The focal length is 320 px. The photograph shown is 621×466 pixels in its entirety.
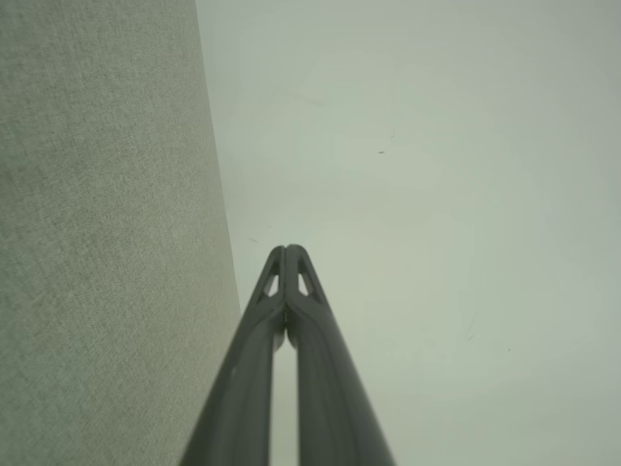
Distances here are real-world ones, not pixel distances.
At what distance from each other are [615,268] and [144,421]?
776 mm

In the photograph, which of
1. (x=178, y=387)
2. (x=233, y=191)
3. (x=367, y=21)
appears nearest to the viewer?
(x=178, y=387)

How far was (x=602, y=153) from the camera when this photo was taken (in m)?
0.51

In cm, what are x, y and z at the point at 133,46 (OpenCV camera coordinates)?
(-13.6, -14.5, 23.0)

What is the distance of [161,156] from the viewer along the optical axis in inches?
10.66

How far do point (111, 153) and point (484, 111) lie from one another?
0.51m

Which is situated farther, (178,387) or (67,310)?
(178,387)

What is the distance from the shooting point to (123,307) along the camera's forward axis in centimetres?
20.1

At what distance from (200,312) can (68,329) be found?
0.649 feet

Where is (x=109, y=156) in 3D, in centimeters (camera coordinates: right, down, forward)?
(-13.2, -5.1, 19.3)

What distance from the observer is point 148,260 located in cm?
23.7

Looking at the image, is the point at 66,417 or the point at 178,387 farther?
the point at 178,387

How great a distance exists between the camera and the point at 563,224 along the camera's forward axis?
55.7 centimetres

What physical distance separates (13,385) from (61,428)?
43 millimetres

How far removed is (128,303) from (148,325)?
0.04 meters

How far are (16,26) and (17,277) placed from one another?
117 mm

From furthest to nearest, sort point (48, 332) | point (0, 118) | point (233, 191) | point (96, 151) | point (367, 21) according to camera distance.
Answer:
point (233, 191) → point (367, 21) → point (96, 151) → point (48, 332) → point (0, 118)

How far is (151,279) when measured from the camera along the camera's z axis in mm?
242

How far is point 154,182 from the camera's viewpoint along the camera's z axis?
255 mm

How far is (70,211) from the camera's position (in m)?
0.16

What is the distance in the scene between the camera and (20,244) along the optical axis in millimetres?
128

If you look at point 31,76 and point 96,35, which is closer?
point 31,76

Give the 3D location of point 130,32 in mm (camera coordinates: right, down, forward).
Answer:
(-138, -155, 228)
